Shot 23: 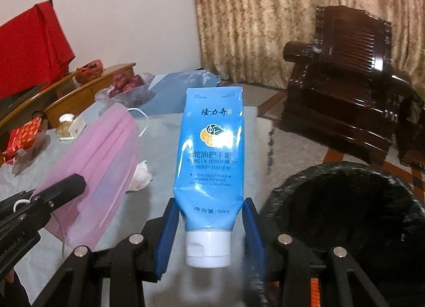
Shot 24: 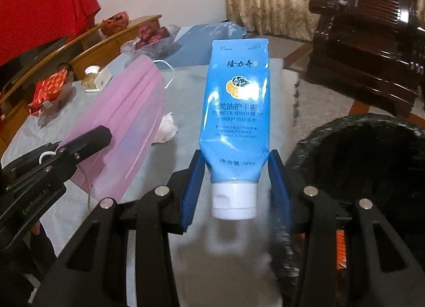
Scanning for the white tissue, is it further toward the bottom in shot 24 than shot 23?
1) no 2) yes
1
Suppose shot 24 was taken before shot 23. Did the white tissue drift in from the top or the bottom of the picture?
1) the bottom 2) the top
2
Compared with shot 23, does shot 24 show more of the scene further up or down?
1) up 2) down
2
